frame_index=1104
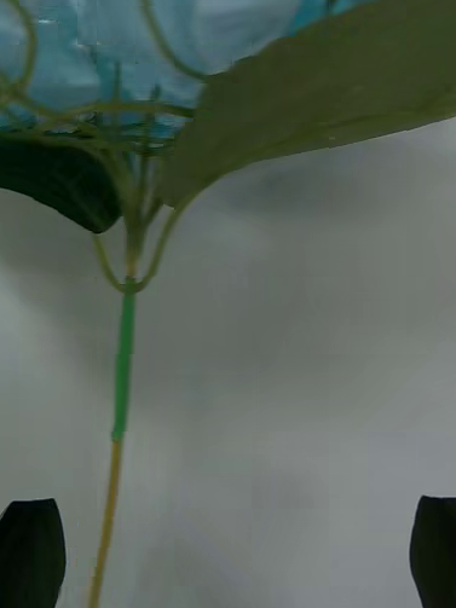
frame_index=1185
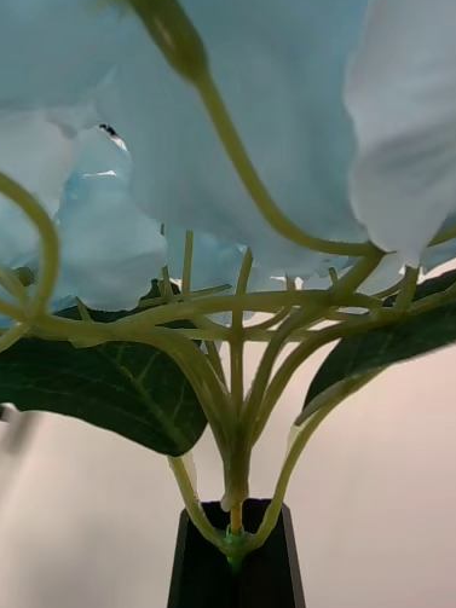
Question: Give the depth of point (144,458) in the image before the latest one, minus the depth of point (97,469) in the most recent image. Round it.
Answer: -38 centimetres

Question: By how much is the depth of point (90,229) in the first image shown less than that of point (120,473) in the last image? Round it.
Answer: 35 centimetres

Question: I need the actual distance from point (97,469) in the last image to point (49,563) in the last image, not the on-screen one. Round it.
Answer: Around 12 centimetres

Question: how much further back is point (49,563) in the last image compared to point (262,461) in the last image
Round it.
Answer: Around 13 centimetres

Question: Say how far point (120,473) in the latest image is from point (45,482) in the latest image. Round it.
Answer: Around 14 centimetres

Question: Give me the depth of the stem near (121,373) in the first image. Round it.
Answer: Around 17 centimetres

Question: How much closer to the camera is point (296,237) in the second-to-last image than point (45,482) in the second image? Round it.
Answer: 44 centimetres

